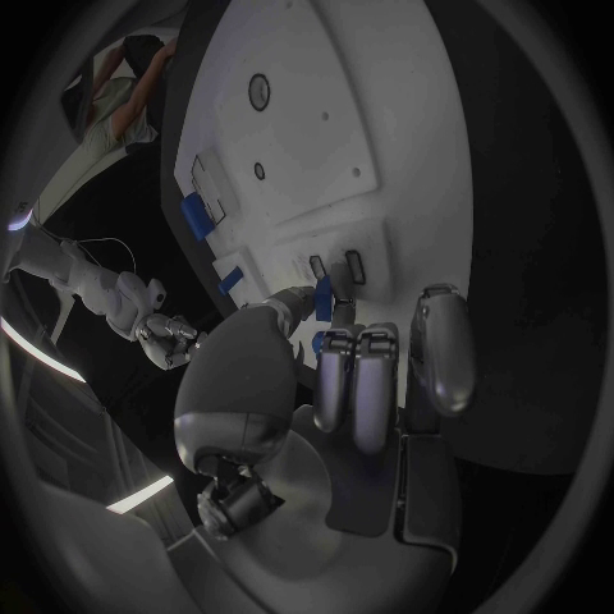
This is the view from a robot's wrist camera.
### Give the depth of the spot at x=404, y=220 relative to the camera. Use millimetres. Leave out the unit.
91

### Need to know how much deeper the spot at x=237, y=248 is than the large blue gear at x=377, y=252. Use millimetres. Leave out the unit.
Not in frame.

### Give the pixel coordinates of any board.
x=320, y=142

